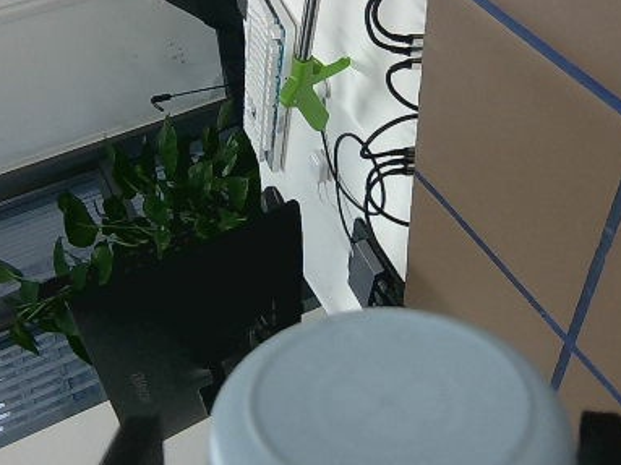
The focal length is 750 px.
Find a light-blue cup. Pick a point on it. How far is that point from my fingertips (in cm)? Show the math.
Where the fingertips would meet: pixel (366, 444), depth ≈ 16.0 cm
Light-blue cup: pixel (383, 430), depth ≈ 11.8 cm
Forward = object depth − fingertip depth = 11.8 − 16.0 = -4.2 cm
Right of the fingertips ≈ 0.0 cm
Down from the fingertips ≈ -1.8 cm
Distance = √(forward² + right² + down²) = √((-4.2)² + 0.0² + (-1.8)²) = 4.6 cm
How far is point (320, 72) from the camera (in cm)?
97.4
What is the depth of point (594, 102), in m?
0.503
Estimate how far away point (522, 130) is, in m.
0.587
